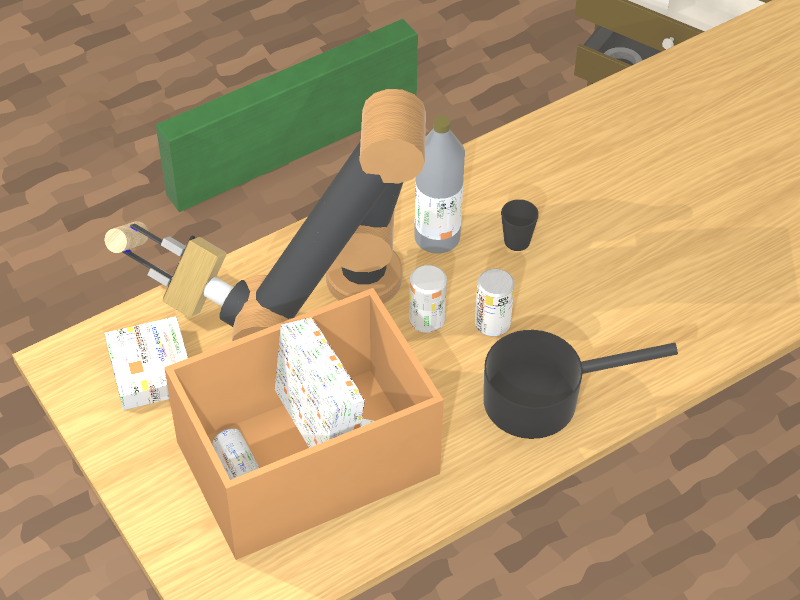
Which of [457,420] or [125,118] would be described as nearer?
[457,420]

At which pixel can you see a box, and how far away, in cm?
(144, 360), 297.1 cm

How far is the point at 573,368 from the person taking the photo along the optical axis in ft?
9.69

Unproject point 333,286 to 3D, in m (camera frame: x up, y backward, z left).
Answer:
(0.025, -3.094, 0.123)

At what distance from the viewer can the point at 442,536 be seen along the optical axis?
9.191 ft

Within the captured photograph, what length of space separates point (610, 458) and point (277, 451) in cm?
122.9

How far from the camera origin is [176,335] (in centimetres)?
300.6

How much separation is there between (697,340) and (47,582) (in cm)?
155.9

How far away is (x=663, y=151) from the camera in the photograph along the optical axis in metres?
3.36

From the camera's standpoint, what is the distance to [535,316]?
3.09 metres

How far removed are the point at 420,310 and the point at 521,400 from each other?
0.799ft

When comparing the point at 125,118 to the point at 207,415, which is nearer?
the point at 207,415

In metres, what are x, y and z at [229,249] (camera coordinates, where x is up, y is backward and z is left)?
(0.129, -4.292, 0.436)

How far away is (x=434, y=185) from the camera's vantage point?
3.04 metres

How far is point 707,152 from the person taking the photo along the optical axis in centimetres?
335.8

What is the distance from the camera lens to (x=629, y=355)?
2902 mm

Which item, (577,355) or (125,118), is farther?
(125,118)

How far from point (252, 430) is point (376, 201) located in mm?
455

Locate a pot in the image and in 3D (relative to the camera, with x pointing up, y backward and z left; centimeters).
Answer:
[543, 380], at (-14.4, -299.9, -25.7)
